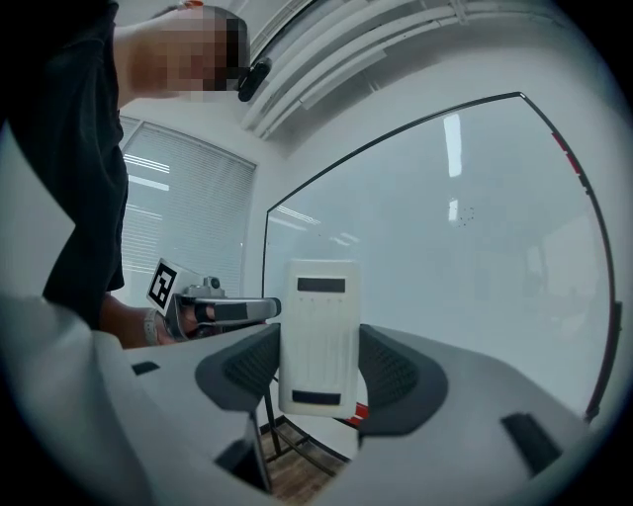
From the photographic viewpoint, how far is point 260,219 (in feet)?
4.057

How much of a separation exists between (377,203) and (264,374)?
16.84 inches

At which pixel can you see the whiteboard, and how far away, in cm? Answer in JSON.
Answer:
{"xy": [445, 267], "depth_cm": 25.3}

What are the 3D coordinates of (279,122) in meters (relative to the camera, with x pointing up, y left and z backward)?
(1.249, 0.365, -1.154)

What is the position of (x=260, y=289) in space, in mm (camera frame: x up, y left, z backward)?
(-308, 457, -1144)

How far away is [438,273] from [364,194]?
29.3cm

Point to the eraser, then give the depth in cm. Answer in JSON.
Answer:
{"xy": [319, 331], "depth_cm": 9.0}

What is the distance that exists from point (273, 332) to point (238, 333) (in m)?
0.022

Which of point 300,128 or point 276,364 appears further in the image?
point 300,128

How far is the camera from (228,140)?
42.64 inches

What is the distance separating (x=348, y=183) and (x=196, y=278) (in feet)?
1.588

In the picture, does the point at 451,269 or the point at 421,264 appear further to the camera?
the point at 421,264

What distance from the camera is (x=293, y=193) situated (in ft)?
2.305

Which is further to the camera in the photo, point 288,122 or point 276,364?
point 288,122

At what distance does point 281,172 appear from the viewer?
1.453 m

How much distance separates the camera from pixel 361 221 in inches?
16.40

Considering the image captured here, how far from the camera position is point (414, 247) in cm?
30.6

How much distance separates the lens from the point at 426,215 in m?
0.294

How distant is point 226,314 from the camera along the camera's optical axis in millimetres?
146
